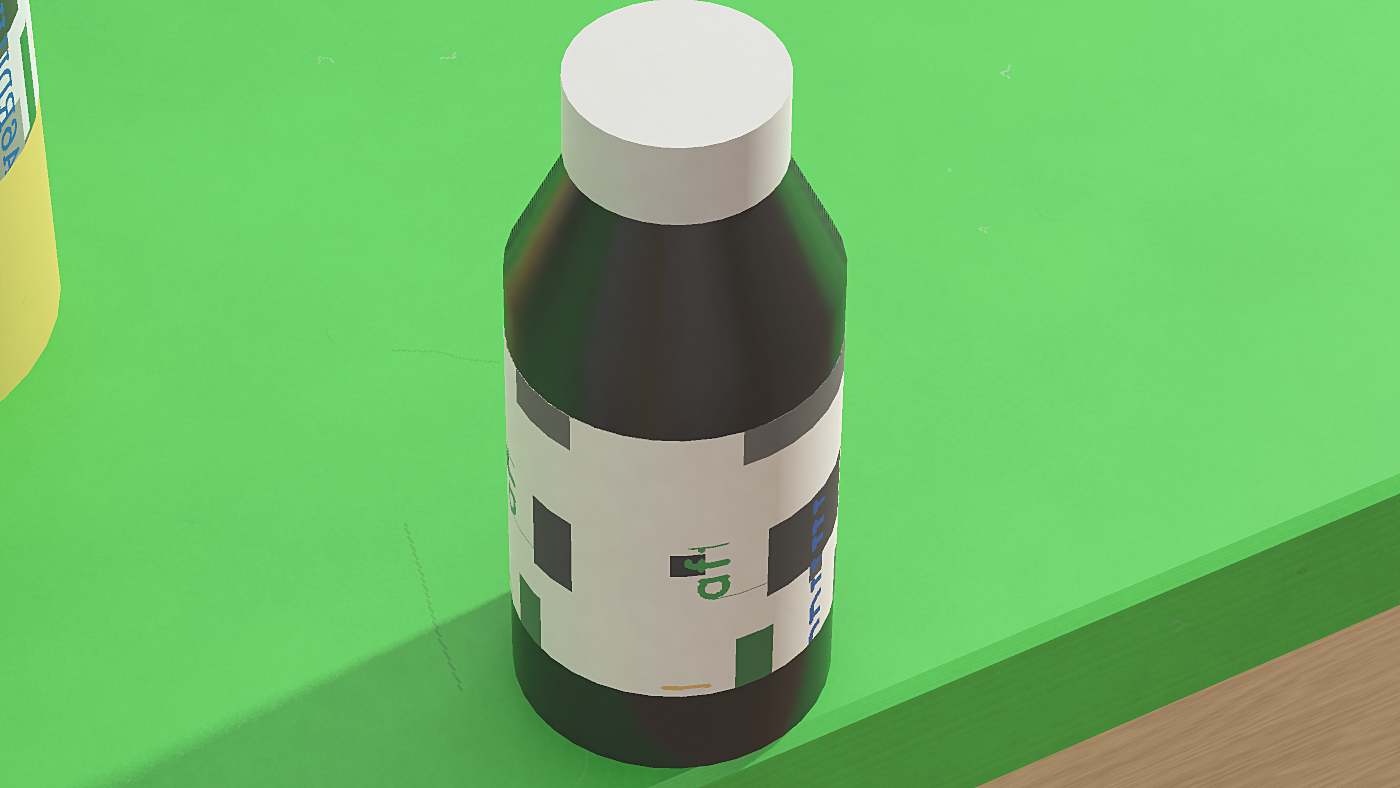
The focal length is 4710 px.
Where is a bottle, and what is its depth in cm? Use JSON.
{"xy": [674, 398], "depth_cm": 61.5}
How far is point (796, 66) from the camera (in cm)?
77.7
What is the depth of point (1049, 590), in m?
0.691
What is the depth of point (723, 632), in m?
0.647
